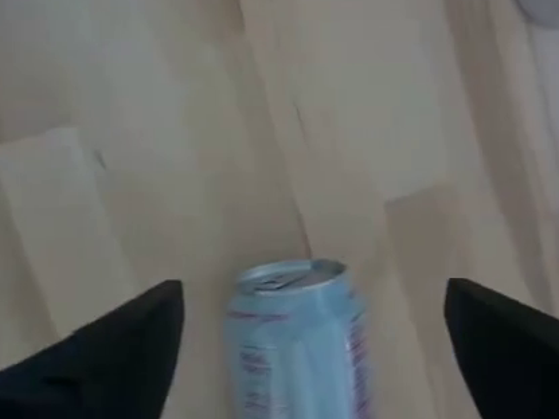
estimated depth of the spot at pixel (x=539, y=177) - 0.263 m.
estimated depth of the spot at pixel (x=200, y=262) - 0.221 m.
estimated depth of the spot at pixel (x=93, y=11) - 0.201 m.
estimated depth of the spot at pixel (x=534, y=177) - 0.262 m.
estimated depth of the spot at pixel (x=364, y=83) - 0.234 m.
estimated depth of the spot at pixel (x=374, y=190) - 0.239 m.
